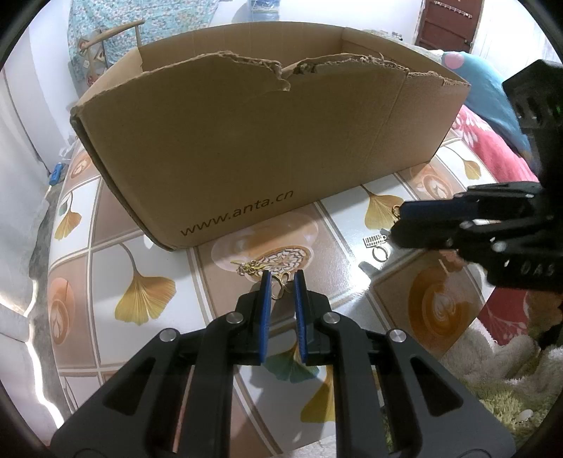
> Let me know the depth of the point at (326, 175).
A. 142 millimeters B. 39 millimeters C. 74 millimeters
A.
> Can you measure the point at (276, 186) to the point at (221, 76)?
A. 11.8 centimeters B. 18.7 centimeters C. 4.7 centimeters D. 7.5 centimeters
D.
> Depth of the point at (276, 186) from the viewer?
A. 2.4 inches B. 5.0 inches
B.
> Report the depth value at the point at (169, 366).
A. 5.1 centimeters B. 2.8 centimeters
A.
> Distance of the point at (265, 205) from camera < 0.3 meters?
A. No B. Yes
B.
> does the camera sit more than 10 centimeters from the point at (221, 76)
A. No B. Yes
A.
